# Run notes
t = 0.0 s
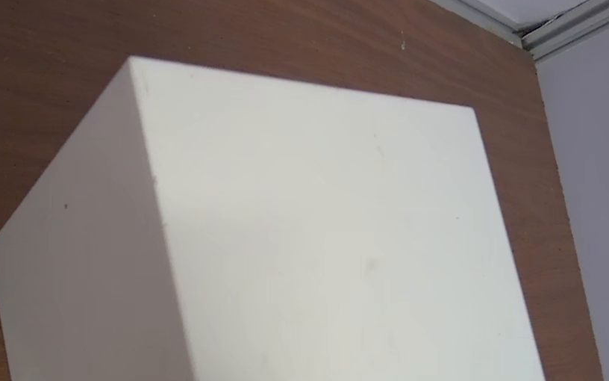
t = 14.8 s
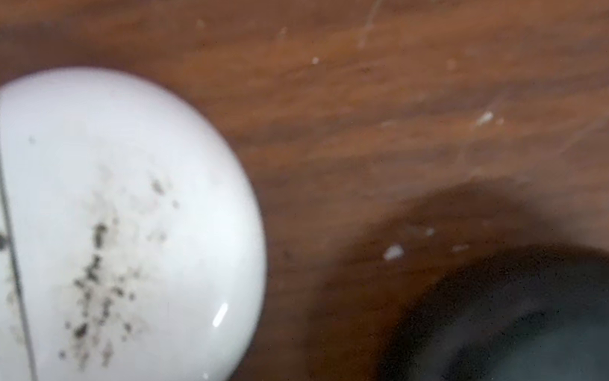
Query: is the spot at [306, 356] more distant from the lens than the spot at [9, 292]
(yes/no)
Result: yes
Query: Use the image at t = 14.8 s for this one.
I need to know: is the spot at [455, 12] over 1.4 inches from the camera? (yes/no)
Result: yes
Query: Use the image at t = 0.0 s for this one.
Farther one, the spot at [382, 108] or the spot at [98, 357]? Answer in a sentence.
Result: The spot at [382, 108] lies farther out.
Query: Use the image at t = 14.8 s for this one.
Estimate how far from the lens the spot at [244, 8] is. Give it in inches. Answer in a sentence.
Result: That's 3.2 inches.
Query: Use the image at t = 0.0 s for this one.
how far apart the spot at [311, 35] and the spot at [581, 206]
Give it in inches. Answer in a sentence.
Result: That's roughly 18.2 inches.
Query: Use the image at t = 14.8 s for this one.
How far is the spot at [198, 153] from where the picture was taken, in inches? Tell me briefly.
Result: 2.5 inches.
